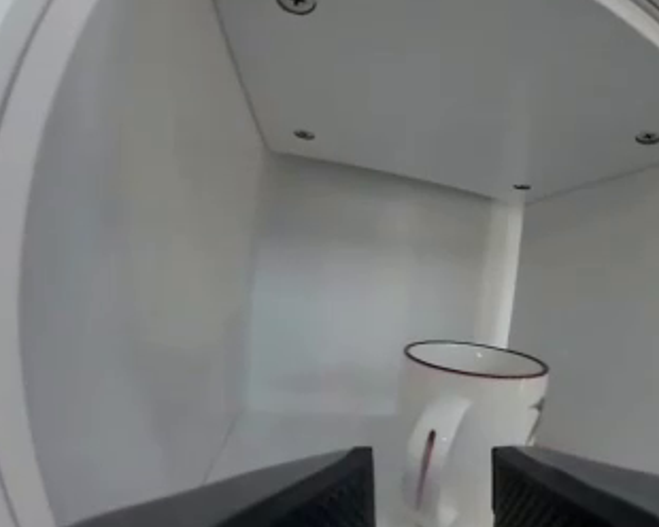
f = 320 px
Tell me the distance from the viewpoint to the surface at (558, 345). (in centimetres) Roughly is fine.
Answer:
21 centimetres
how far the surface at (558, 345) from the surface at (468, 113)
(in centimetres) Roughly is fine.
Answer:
19 centimetres
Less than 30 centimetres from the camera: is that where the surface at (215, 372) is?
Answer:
yes
